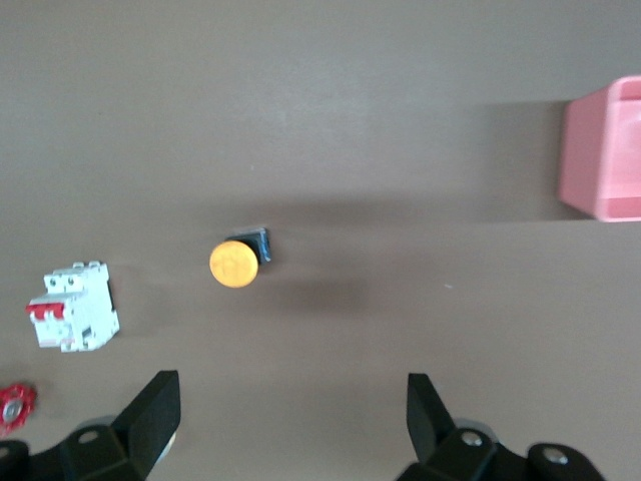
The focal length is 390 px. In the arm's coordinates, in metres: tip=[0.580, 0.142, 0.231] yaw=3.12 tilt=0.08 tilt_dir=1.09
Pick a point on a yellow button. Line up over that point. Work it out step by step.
Yellow button: at (235, 264)
Spot straight below the gripper: (318, 256)
Error right in the image: about -0.065 m
Error up in the image: about 0.012 m (measured parallel to the ground, though from here the point appears below the landing spot)
Image right, in the arm's axes = (cos(yaw), sin(yaw)) = (cos(3.12), sin(3.12)) = (-1.000, 0.022)
Image up, in the arm's axes = (-sin(yaw), cos(yaw)) = (-0.022, -1.000)
Move = error right * image right + error up * image up = -0.065 * (-1.000, 0.022) + 0.012 * (-0.022, -1.000) = (0.065, -0.013) m
Goal = tip + move = (0.580, 0.142) + (0.065, -0.013) = (0.645, 0.129) m
Distance to move = sqrt(0.065^2 + (-0.013)^2) = 0.066 m
Lined up before moving (within 0.02 m)? 0.066 >= 0.02, so no
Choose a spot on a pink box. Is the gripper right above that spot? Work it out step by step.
Pink box: at (605, 150)
Spot straight below the gripper: (318, 256)
Error right in the image: about 0.226 m
Error up in the image: about 0.100 m
Image right, in the arm's axes = (cos(yaw), sin(yaw)) = (cos(3.12), sin(3.12)) = (-1.000, 0.022)
Image up, in the arm's axes = (-sin(yaw), cos(yaw)) = (-0.022, -1.000)
Move = error right * image right + error up * image up = 0.226 * (-1.000, 0.022) + 0.100 * (-0.022, -1.000) = (-0.228, -0.095) m
Goal = tip + move = (0.580, 0.142) + (-0.228, -0.095) = (0.352, 0.047) m
Distance to move = sqrt((-0.228)^2 + (-0.095)^2) = 0.247 m
Lined up (within 0.02 m)? 0.247 >= 0.02, so no
